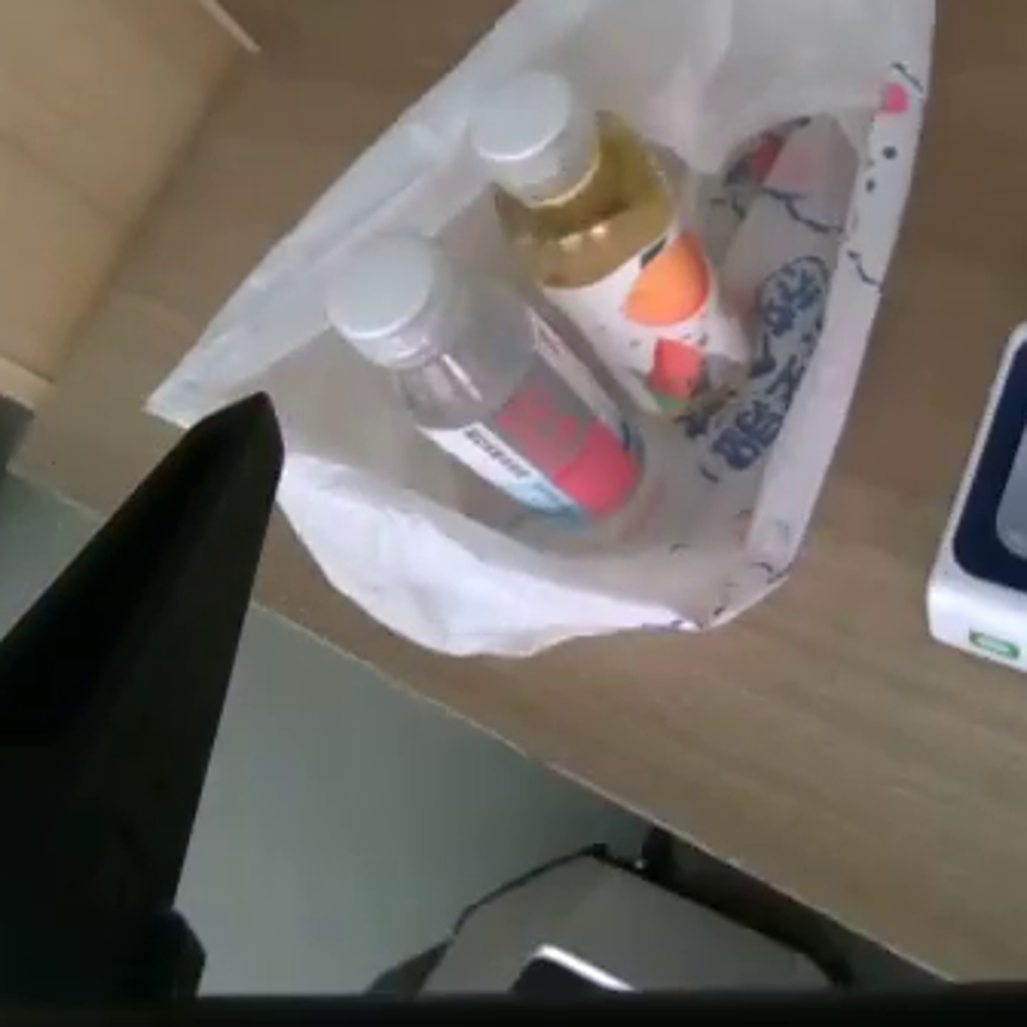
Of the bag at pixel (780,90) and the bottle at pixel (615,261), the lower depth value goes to the bottle.
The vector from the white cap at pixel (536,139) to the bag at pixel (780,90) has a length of 18.8cm.
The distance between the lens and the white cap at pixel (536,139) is 31.9cm.
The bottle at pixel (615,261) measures 5.6cm across.
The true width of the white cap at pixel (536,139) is 3.7cm.
